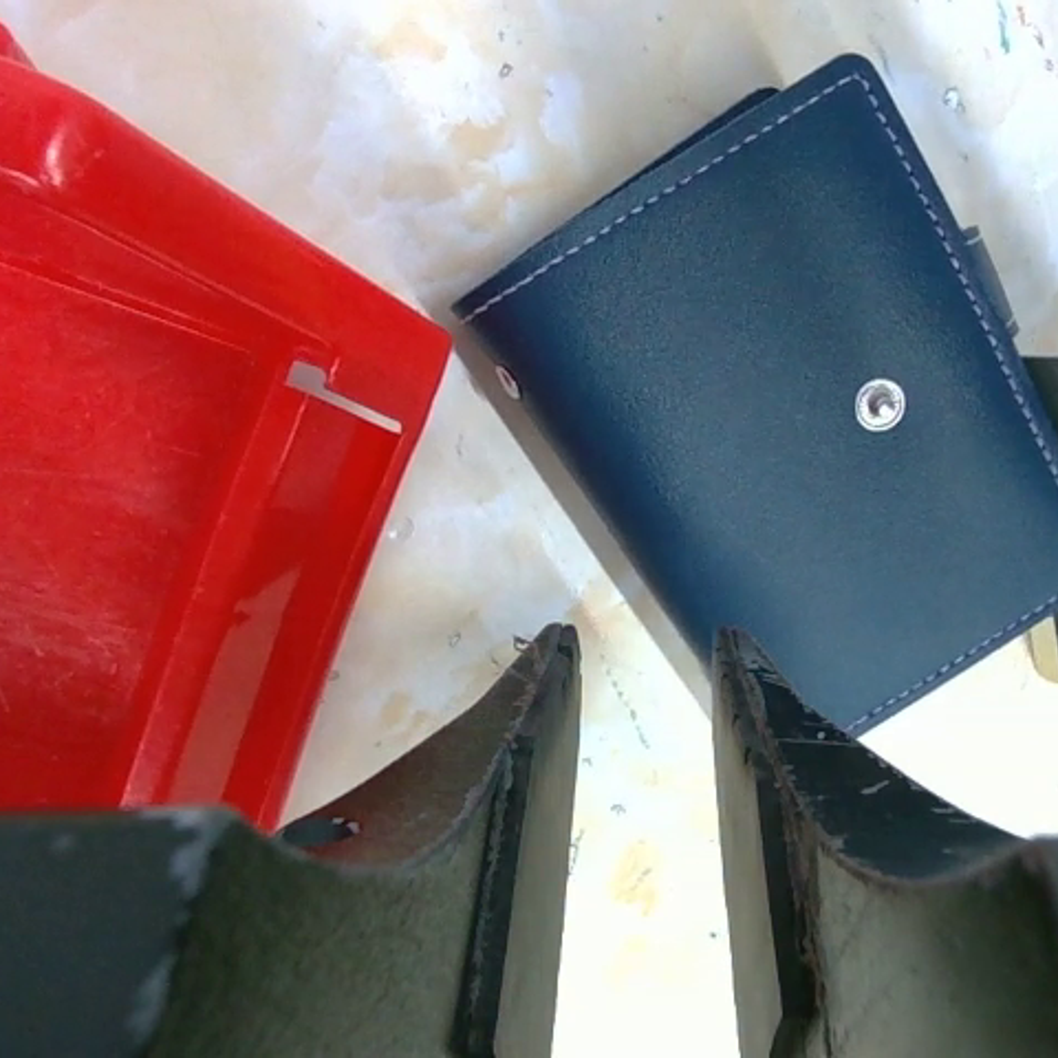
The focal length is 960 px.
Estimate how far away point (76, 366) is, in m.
0.147
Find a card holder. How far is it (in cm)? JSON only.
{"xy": [748, 336], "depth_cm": 15.4}
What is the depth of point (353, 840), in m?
0.074
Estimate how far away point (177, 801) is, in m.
0.122
